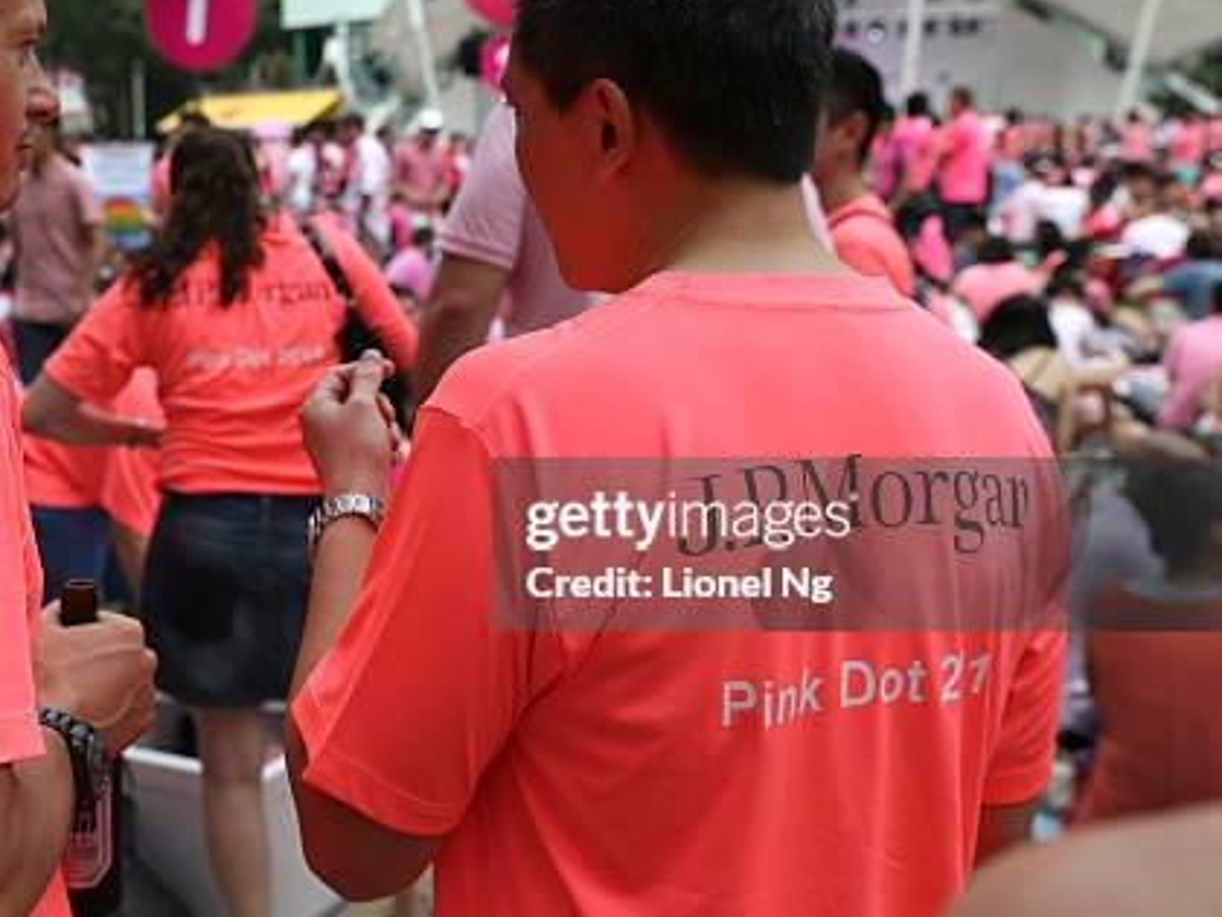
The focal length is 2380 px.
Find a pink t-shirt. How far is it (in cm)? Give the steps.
Location: (234, 359)
Endpoints: (97, 406), (391, 295)
Apparent size = √((391 − 97)² + (406 − 295)²) = 314 px
Actual size ≈ 37.5 cm
Depth = focal length × actual size / apparent size = 2380 × 37.5 / 314 = 284.2 cm
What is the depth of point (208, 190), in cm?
287.2
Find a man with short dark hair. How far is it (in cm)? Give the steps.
Location: (50, 251)
Endpoints: (33, 382), (56, 129)
Apparent size = √((56 − 33)² + (382 − 129)²) = 254 px
Actual size ≈ 50.7 cm
Depth = focal length × actual size / apparent size = 2380 × 50.7 / 254 = 475.1 cm
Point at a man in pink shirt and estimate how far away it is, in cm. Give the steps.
Location: (490, 260)
Endpoints: (429, 394), (510, 109)
Apparent size = √((510 − 429)² + (394 − 109)²) = 296 px
Actual size ≈ 32.9 cm
Depth = focal length × actual size / apparent size = 2380 × 32.9 / 296 = 264.5 cm
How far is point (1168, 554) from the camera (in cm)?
135.1
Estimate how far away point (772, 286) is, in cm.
162.2
